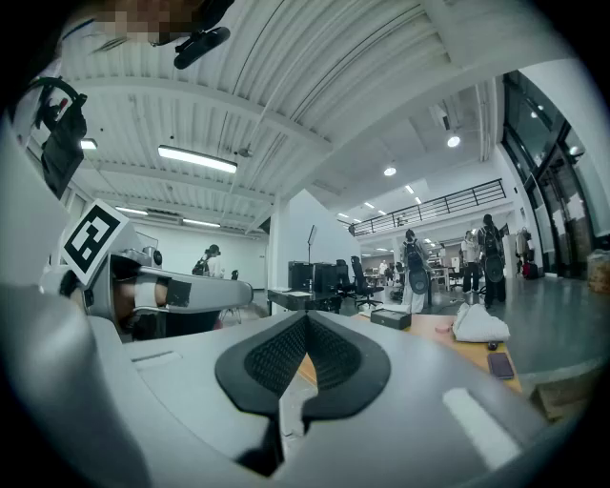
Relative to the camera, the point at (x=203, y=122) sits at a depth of 49 in.
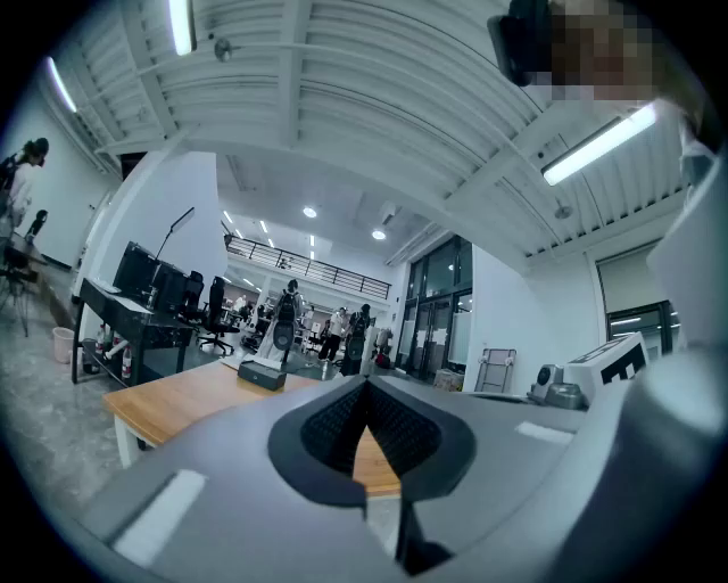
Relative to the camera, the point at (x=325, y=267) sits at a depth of 269 in.
